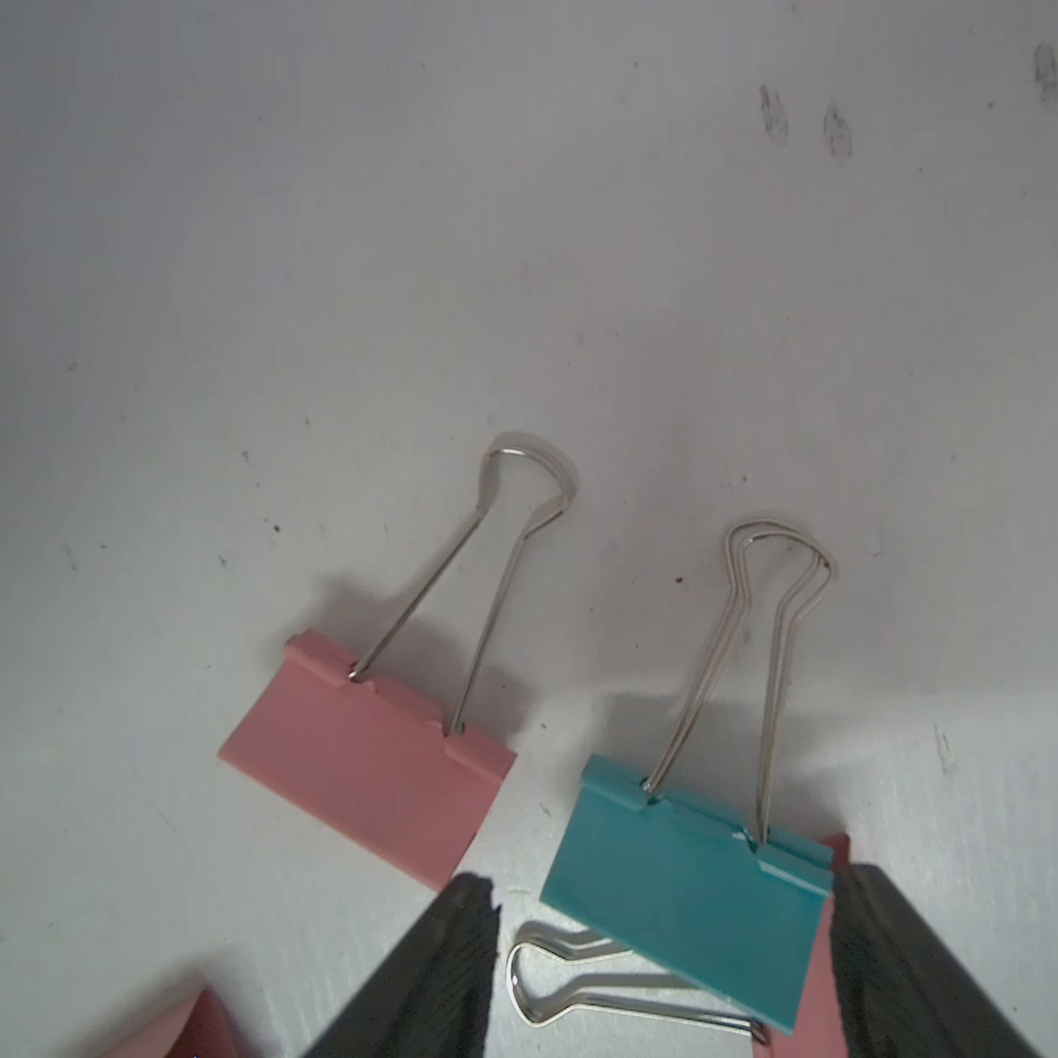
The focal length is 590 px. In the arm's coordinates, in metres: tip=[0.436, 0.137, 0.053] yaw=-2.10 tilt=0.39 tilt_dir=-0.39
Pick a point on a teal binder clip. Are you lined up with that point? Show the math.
Teal binder clip: pixel (697, 907)
Spot straight below the gripper: (642, 821)
Error right in the image: about 0.011 m
Error up in the image: about -0.012 m
Image right, in the arm's axes = (cos(yaw), sin(yaw)) = (cos(-2.10), sin(-2.10)) = (-0.505, -0.863)
Image up, in the arm's axes = (-sin(yaw), cos(yaw)) = (0.863, -0.505)
Move = error right * image right + error up * image up = 0.011 * (-0.505, -0.863) + (-0.012) * (0.863, -0.505) = (-0.016, -0.003) m
Target = tip + move = (0.436, 0.137) + (-0.016, -0.003) = (0.420, 0.134) m
Length of the move = sqrt((-0.016)^2 + (-0.003)^2) = 0.016 m
Lined up (within 0.02 m)? 0.016 < 0.02, so yes
